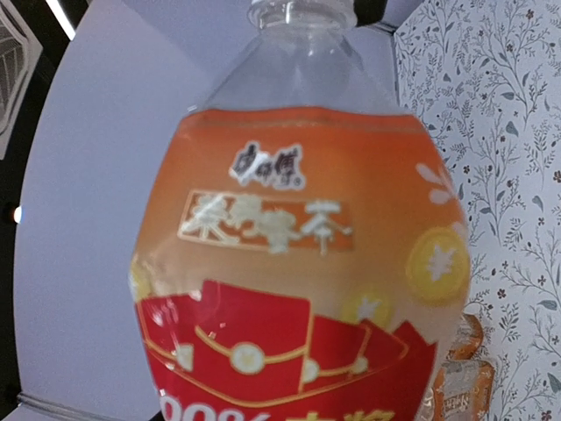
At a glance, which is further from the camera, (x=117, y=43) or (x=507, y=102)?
(x=117, y=43)

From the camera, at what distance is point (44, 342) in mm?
518

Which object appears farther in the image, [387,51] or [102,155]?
[387,51]

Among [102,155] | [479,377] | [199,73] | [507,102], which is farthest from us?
[199,73]

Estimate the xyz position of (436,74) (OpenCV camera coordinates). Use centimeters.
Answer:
(36.3, -30.3, 57.7)

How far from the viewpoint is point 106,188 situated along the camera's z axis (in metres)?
0.599

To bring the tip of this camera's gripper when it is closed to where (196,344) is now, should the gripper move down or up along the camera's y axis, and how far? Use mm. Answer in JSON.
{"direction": "up", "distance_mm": 32}

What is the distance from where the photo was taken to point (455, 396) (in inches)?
12.38

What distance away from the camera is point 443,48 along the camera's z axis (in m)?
0.543

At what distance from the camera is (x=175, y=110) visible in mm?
651

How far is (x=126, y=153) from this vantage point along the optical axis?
24.28 inches

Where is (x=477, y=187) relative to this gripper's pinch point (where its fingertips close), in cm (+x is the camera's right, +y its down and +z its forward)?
(35.4, -8.7, 35.7)

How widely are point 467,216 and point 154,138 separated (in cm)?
67.1

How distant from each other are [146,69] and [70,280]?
1.766 ft

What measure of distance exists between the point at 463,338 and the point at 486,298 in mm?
82

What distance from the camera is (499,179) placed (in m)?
0.399

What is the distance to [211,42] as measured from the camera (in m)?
0.690

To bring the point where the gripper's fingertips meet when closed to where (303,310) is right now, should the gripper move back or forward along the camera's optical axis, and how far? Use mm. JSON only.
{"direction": "back", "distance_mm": 54}

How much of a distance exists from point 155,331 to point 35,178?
2.552 feet

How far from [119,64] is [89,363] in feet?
2.423

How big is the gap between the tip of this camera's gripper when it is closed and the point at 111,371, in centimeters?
68.3

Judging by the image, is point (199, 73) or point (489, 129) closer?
point (489, 129)

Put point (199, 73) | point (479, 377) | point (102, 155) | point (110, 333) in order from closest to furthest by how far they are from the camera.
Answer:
point (479, 377) < point (110, 333) < point (102, 155) < point (199, 73)

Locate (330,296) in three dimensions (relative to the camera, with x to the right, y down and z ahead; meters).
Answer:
(0.007, 0.012, 0.040)

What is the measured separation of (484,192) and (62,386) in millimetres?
1006

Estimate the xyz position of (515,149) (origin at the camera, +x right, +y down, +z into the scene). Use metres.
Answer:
(0.377, -0.091, 0.365)

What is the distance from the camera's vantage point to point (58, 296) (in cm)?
54.4
